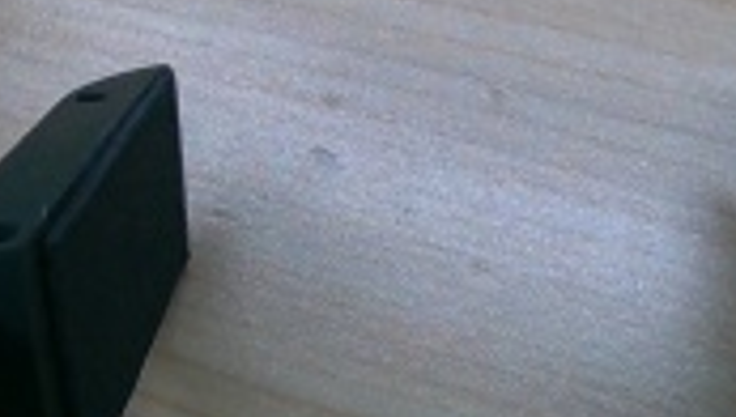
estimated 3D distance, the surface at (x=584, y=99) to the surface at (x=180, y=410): 2.3 in
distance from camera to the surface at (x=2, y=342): 2.5 in
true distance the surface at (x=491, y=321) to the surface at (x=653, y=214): 0.9 in
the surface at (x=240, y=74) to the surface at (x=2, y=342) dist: 2.2 in
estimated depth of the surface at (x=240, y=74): 4.5 in
